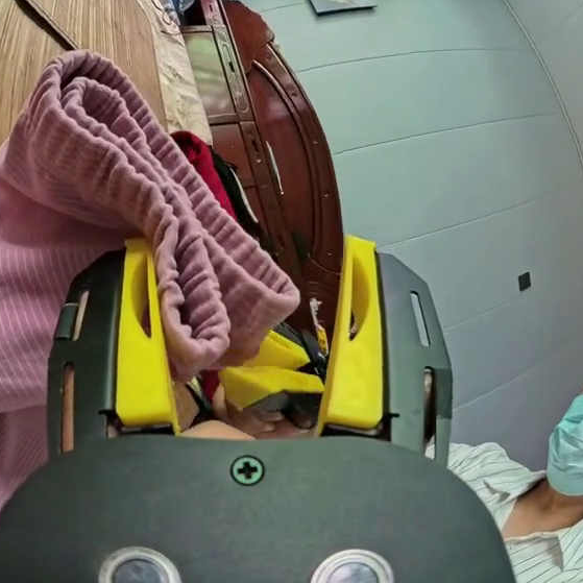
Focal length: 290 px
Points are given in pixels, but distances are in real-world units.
how far is it the spot at (241, 91) to the spot at (444, 8)
2.35 m
how far is it the spot at (284, 191) to the spot at (231, 31)
1.38 m
how far is it the spot at (460, 436) to the spot at (462, 154)
2.55 m
Is the spot at (460, 436) more remote from the camera than the spot at (231, 31)? Return a boolean.
True
Tell me how far into the scene the spot at (241, 91) sits, measured from the camera.
1.71 m
Tell me the distance between the camera and the spot at (284, 191).
1.96 m
Is the spot at (444, 8) at less than 1 m from the camera? Return a boolean.
False
What's the depth of the spot at (450, 328) in this frame?
2.31 m
